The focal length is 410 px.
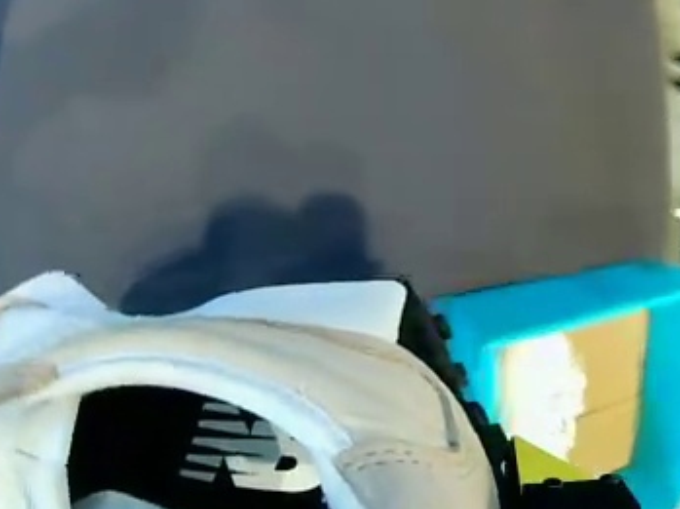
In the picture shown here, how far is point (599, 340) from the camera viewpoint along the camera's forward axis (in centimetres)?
44.2

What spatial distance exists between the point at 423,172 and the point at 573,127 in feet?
0.616

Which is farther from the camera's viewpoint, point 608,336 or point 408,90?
point 608,336

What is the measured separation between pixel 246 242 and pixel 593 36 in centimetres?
46.2

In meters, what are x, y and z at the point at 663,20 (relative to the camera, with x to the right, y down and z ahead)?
(1.167, -1.009, 1.067)

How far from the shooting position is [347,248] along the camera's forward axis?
421mm

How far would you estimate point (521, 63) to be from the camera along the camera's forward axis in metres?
0.388

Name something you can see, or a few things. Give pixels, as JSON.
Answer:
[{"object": "black insole", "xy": [203, 463]}]

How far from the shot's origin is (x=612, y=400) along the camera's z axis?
46.0 centimetres

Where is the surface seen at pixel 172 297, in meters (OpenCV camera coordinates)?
(-0.188, 0.041, 0.424)

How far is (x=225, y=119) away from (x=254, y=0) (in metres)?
0.130

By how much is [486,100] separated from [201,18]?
32.5 cm

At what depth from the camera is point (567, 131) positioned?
40.2cm

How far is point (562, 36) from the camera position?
380mm

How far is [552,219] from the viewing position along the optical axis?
1.378ft

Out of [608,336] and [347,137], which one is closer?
[347,137]

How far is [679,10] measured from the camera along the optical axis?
1.052m

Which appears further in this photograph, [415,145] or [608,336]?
[608,336]
